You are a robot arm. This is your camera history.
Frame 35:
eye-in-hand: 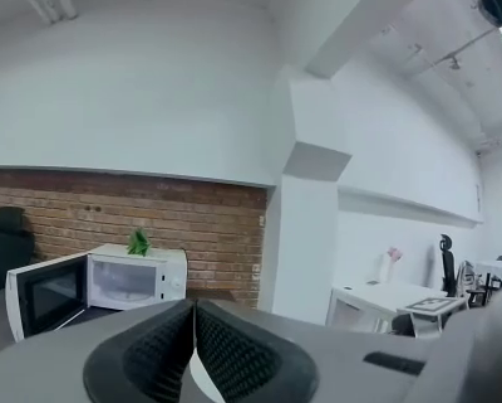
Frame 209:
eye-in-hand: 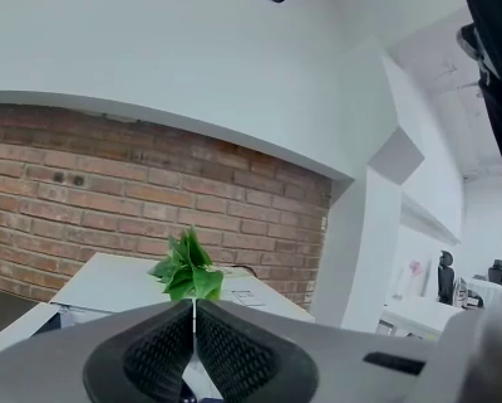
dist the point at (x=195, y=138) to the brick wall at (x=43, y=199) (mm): 549
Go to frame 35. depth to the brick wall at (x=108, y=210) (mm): 886
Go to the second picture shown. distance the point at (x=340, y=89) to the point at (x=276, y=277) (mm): 909
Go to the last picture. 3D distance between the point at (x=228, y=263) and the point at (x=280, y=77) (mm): 708
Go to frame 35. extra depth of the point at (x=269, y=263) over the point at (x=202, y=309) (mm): 1042
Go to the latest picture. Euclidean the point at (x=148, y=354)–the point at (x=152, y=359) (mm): 5
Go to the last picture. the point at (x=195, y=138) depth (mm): 615
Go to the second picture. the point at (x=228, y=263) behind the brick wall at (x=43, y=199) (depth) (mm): 321
